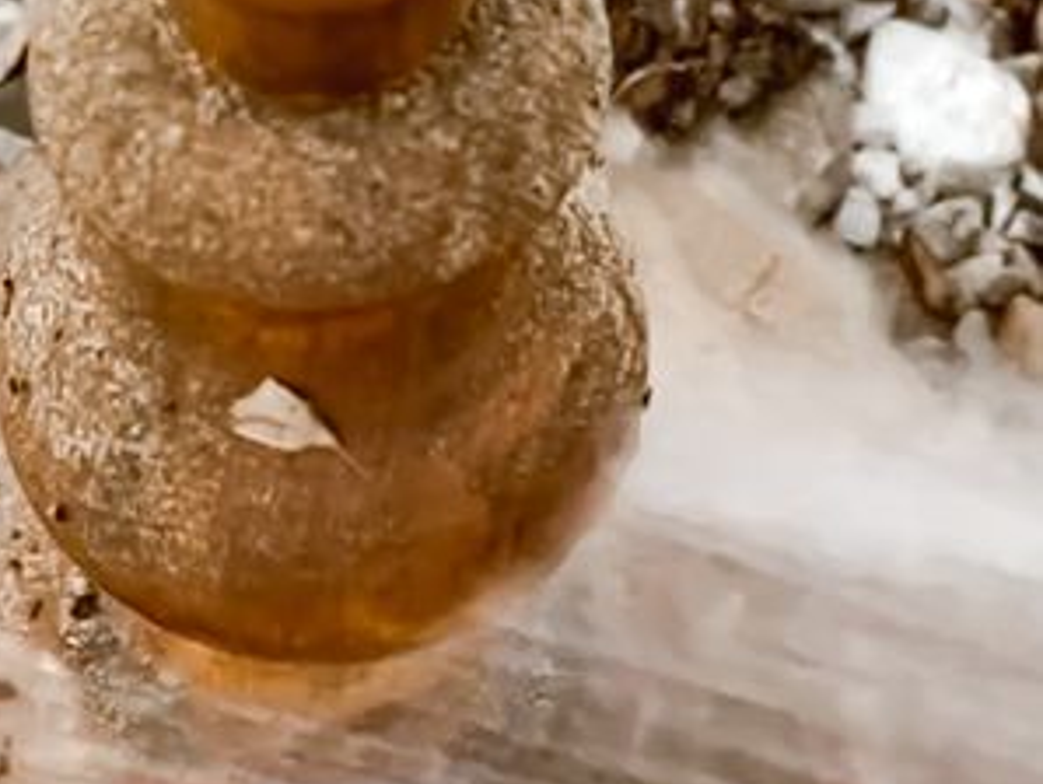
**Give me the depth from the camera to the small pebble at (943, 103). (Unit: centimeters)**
157.0 cm

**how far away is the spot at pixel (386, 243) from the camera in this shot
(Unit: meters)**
1.165 m

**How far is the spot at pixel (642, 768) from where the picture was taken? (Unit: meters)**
1.351 m

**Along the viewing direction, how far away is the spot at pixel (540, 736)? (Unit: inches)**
53.0 in

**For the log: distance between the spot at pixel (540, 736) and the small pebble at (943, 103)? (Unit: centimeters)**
32.4 cm

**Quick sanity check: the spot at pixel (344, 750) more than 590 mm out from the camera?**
Yes

